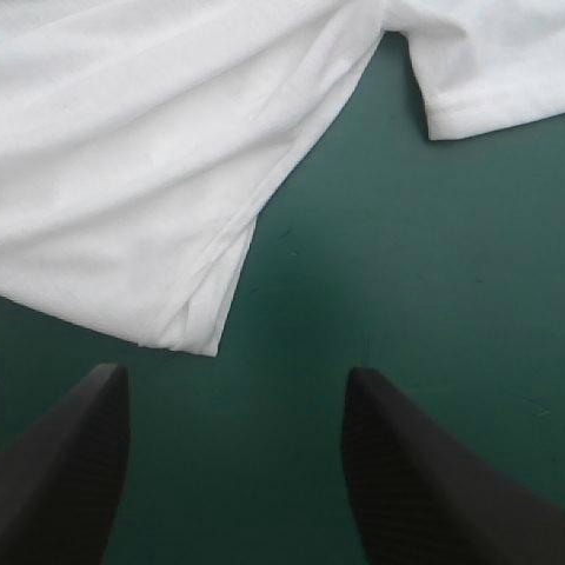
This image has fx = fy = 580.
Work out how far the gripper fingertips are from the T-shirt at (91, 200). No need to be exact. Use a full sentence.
Measured at the fingertips, my distance to the T-shirt at (91, 200) is 16 centimeters.
